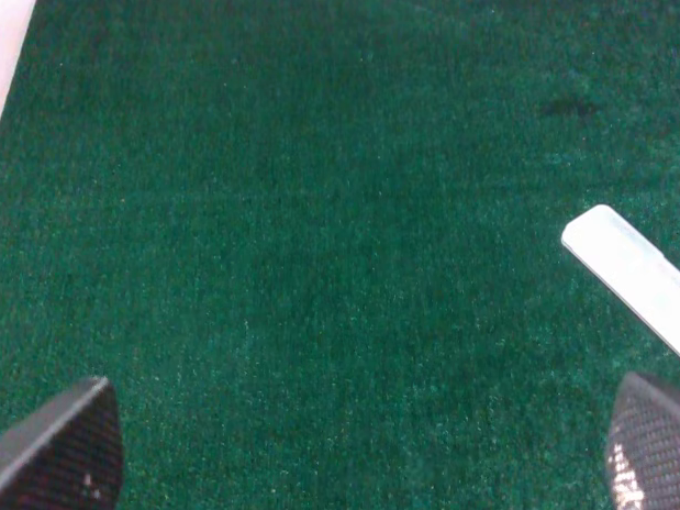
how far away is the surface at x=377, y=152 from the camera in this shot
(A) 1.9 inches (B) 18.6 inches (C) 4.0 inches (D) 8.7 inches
B
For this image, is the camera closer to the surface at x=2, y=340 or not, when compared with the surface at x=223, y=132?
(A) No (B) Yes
B
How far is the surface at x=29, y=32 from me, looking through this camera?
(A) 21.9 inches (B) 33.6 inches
A
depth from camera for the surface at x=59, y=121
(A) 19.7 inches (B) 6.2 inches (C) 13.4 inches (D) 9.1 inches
A
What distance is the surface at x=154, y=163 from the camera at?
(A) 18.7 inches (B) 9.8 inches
A
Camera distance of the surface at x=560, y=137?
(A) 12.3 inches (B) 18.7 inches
B
